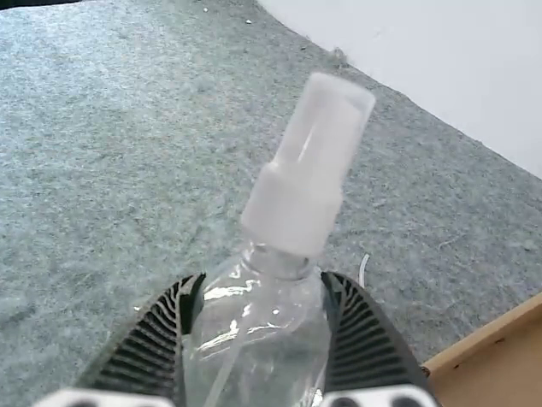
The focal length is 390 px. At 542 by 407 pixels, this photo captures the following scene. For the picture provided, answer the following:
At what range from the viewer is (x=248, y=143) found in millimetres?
357

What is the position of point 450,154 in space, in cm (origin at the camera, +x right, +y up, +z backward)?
(18.4, 5.1, -40.1)

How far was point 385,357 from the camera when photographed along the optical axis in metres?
0.086

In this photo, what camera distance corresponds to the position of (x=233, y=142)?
14.04 inches

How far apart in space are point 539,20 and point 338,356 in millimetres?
411

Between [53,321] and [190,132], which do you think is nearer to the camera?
[53,321]

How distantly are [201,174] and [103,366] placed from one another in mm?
253

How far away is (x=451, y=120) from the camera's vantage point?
0.454 metres

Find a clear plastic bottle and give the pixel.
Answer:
[254, 345]

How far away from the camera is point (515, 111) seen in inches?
15.81

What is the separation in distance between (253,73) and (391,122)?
16.3cm

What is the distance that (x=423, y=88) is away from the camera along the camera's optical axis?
0.466 metres

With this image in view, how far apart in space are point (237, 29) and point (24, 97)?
0.273 meters

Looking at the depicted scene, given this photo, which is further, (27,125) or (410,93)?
(410,93)

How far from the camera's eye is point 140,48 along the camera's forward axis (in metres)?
0.443

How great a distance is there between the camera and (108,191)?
29.9cm

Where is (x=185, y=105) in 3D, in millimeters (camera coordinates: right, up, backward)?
(-85, 97, -382)
